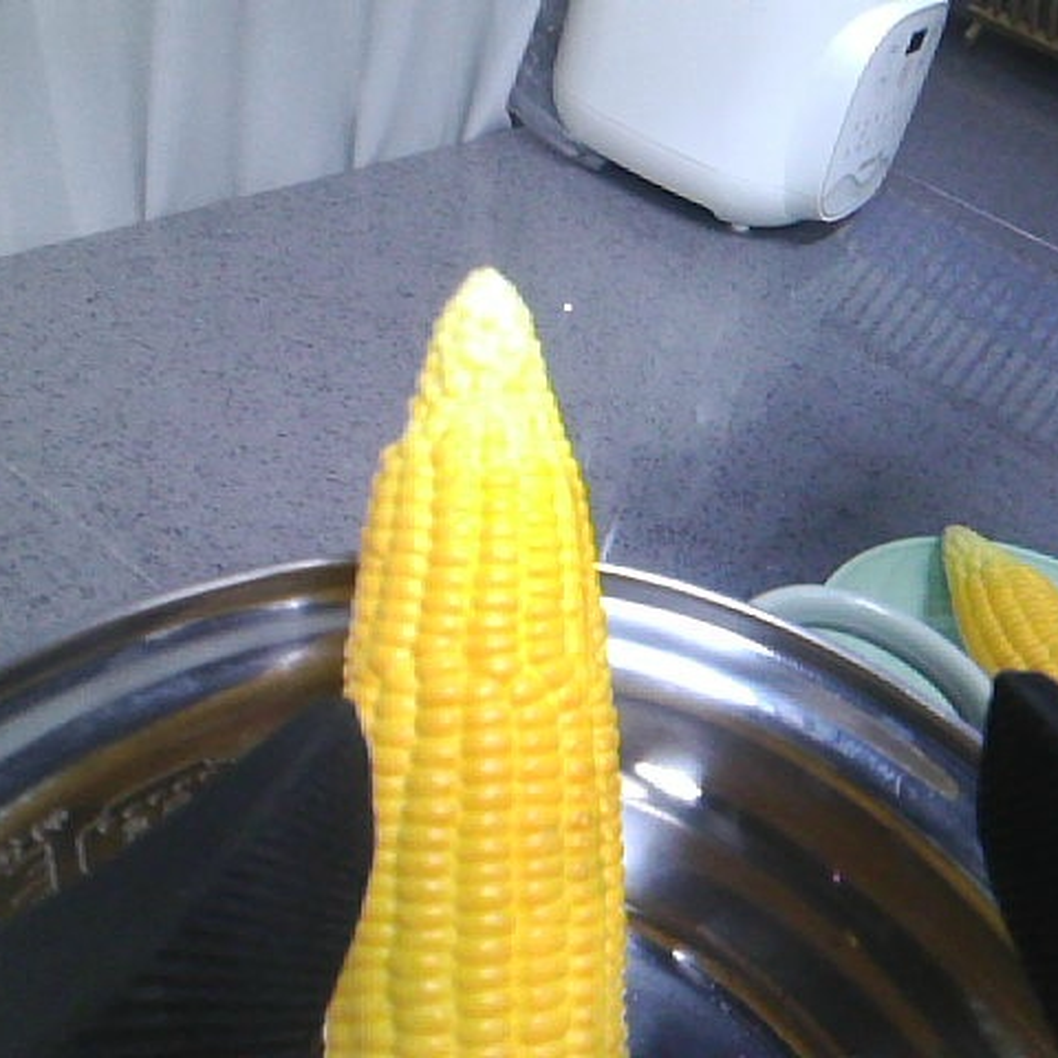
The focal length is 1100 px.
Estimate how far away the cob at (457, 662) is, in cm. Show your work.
Actual size ≈ 4.0 cm
Edge pixels: (344, 662), (607, 662)
Size in the image = 607 - 344 = 263 px
Distance = focal length * actual size / size in the image = 1100 * 4.0 / 263 = 16.7 cm
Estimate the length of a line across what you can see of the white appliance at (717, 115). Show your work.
Actual size ≈ 22.8 cm
Edge pixels: (558, 115), (911, 115)
Size in the image = 911 - 558 = 353 px
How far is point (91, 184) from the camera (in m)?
0.51
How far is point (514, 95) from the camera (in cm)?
70.5
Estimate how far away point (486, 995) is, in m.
0.14
